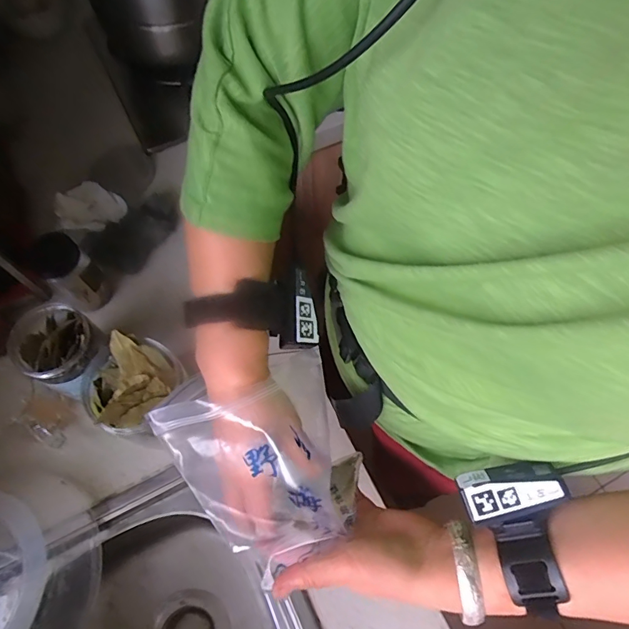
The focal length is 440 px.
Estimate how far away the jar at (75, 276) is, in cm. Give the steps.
Edge pixels: (37, 237), (103, 306)
Actual size: about 12.1 cm
Apparent size = sqrt((103 - 37)^2 + (306 - 237)^2) = 95 px
Distance = focal length * actual size / apparent size = 440 * 12.1 / 95 = 56.0 cm
